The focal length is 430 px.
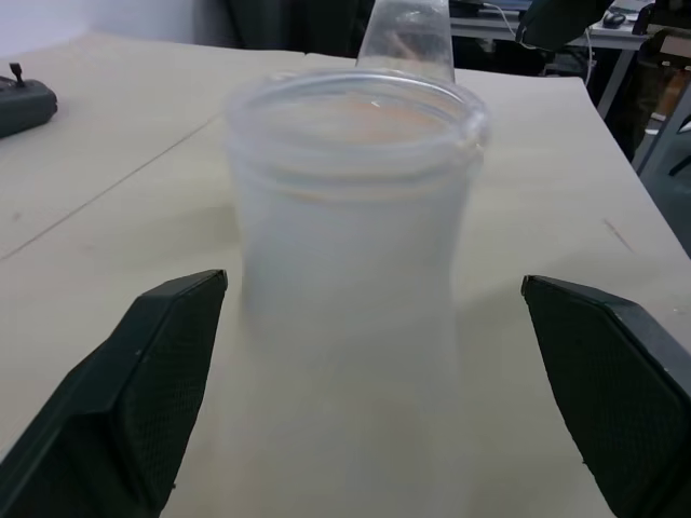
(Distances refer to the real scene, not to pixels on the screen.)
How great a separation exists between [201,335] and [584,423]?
0.234 ft

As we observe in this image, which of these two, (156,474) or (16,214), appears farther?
(16,214)

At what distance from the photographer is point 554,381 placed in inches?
3.32

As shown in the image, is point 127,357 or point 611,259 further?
point 611,259

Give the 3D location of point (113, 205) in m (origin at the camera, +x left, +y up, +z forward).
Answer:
(0.158, 0.037, 0.290)

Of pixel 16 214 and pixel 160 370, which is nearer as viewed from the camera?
pixel 160 370

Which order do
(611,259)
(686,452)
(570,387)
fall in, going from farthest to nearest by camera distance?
1. (611,259)
2. (570,387)
3. (686,452)

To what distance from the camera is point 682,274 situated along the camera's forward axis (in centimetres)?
25.5

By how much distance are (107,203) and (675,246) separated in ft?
1.267

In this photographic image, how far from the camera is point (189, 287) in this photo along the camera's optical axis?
0.264 feet

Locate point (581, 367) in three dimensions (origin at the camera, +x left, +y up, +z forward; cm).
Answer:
(-4.3, -1.9, 7.6)

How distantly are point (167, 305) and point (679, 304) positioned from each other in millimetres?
268

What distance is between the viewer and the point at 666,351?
0.062 m

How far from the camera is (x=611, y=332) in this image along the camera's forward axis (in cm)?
6.9

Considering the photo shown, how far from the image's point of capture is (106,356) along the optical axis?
0.203ft

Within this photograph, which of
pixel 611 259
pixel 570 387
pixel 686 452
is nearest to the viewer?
pixel 686 452

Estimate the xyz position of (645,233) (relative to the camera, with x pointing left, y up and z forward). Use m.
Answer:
(-0.209, 0.018, 0.292)

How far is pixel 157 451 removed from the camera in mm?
64

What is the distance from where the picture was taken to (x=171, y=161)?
341 millimetres

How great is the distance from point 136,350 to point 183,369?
0.51 inches

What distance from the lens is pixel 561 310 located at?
8.4 cm
